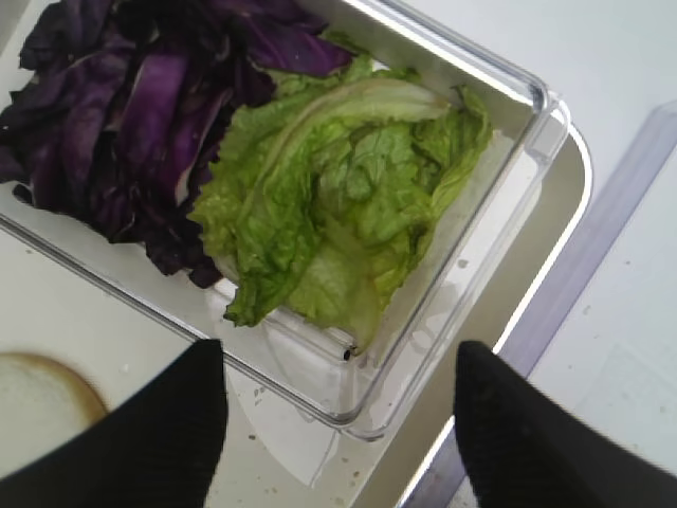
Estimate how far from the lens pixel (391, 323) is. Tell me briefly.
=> It's 0.222 meters away.
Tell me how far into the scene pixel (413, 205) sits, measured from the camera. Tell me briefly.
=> Estimated at 0.200 meters.
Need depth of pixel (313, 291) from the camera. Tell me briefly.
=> Looks like 0.202 meters.
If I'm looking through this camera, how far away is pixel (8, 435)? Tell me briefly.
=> Its depth is about 0.219 meters.
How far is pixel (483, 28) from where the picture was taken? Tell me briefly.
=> It's about 0.221 meters away.
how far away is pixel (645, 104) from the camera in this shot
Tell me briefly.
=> I'd estimate 0.219 meters.
